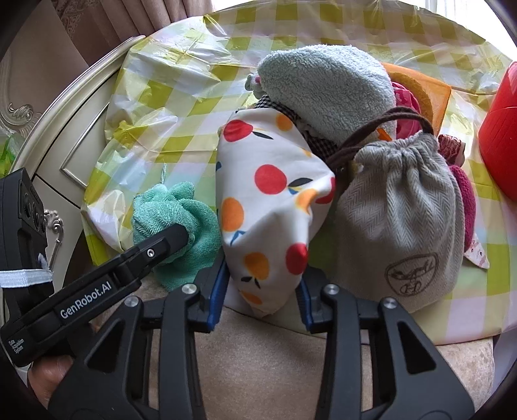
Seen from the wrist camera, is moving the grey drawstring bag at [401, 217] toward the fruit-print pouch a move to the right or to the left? left
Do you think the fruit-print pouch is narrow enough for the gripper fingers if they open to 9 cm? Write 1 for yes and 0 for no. 1
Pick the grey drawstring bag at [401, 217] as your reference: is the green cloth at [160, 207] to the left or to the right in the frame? left
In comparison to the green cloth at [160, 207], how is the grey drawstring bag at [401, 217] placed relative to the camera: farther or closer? closer
